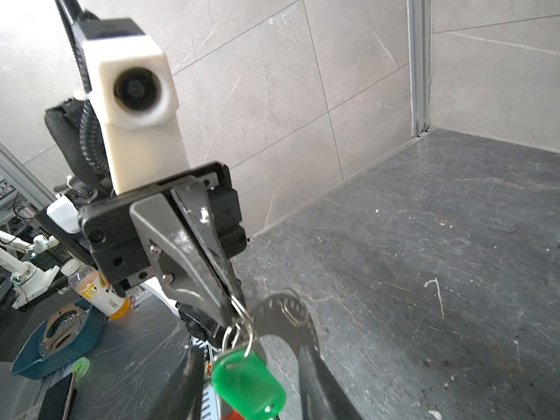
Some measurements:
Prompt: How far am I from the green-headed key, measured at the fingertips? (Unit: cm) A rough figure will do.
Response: 2 centimeters

